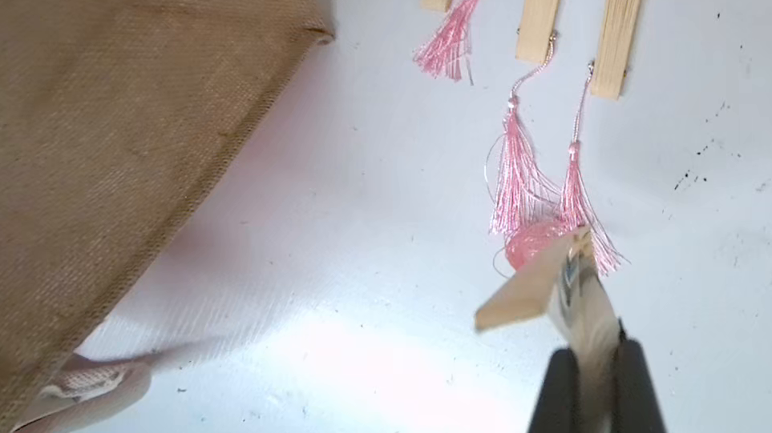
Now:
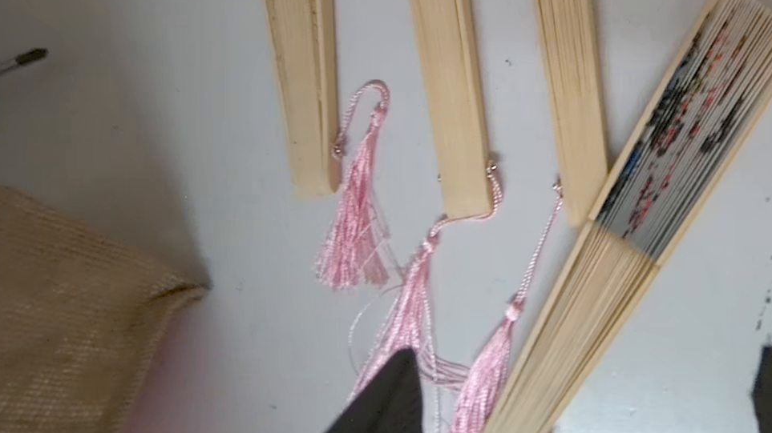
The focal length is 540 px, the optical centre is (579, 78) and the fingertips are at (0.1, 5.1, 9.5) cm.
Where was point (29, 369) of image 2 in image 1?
[244, 30]
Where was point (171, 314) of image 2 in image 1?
[315, 44]
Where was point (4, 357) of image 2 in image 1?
[238, 15]
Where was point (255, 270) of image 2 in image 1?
[370, 39]
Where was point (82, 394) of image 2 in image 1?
[262, 62]
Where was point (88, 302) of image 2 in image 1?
[280, 9]
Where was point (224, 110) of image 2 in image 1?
out of view
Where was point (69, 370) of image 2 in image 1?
[259, 43]
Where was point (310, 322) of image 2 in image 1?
[399, 85]
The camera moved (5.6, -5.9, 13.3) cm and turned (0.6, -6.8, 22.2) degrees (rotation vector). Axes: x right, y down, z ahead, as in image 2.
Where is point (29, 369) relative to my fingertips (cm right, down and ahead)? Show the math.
In image 1: (244, 30)
Lens distortion: small
Corrected for the turn = (244, 30) rotated by (-0.6, 6.8, -22.2) degrees = (333, 149)
Parallax in x = 333 - 29 = 304 px
Pixels from centre = 333 - 579 = -246 px
Depth = (focal length × move right - pixels from centre × move ahead) / parallax = (540 × 5.6 - (-246) × 13.3) / 304 = (3024 - (-3271.8)) / 304 = 6295.8 / 304 = 20.7 cm
Right of the camera ≈ -21.2 cm
Down from the camera ≈ 10.4 cm
From the fingertips = (right, down, depth) - fingertips = (-21.2, 10.4, 20.7) - (0.1, 5.1, 9.5) = (-21.3, 5.3, 11.2) cm
Is that point where the fingertips would close? no
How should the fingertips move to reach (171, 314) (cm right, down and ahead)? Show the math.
In image 1: (315, 44)
Lens distortion: small
Corrected for the turn = (315, 44) rotated by (-0.6, 6.8, -22.2) degrees = (396, 136)
Parallax in x = 396 - 171 = 225 px
Pixels from centre = 396 - 579 = -183 px
Depth = (focal length × move right - pixels from centre × move ahead) / parallax = (540 × 5.6 - (-183) × 13.3) / 225 = (3024 - (-2433.9)) / 225 = 5457.9 / 225 = 24.3 cm
Right of the camera ≈ -18.4 cm
Down from the camera ≈ 9.9 cm
From the fingertips = (right, down, depth) - fingertips = (-18.4, 9.9, 24.3) - (0.1, 5.1, 9.5) = (-18.5, 4.8, 14.8) cm
Is that point where the fingertips would close? no
